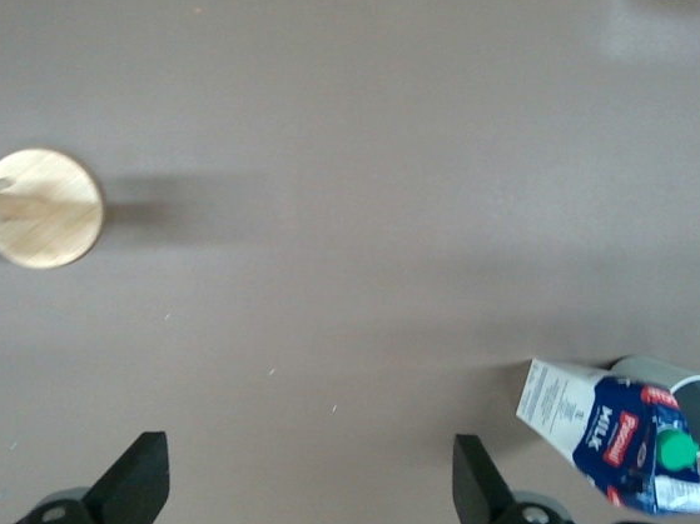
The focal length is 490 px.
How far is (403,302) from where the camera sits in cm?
55.3

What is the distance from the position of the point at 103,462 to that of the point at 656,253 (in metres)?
0.687

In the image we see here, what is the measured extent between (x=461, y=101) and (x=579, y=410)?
0.348m

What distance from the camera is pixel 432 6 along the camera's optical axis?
538mm

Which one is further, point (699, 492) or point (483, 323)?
point (483, 323)

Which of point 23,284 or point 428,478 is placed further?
point 428,478

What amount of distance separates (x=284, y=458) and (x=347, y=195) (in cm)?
31.1

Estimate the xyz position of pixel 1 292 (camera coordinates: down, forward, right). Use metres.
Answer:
(0.033, 0.518, -0.380)

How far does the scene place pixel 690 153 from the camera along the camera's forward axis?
571 millimetres

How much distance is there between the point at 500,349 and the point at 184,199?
1.300ft

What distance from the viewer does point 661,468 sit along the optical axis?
388 mm

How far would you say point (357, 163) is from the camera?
540 millimetres

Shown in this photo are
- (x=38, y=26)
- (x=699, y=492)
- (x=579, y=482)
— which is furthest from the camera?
(x=579, y=482)

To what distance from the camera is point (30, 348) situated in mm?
524

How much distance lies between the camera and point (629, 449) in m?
0.412

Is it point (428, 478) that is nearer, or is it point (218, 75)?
point (218, 75)

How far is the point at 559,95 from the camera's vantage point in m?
0.555

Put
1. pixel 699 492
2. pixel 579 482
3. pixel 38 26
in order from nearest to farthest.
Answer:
pixel 699 492 → pixel 38 26 → pixel 579 482

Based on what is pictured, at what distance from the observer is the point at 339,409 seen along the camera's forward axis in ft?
1.820

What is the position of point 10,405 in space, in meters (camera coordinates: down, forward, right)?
(0.161, 0.525, -0.380)

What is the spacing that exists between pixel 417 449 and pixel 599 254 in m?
0.312

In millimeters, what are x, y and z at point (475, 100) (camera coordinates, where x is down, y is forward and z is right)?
(-179, 547, 139)

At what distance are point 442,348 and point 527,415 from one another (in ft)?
0.408
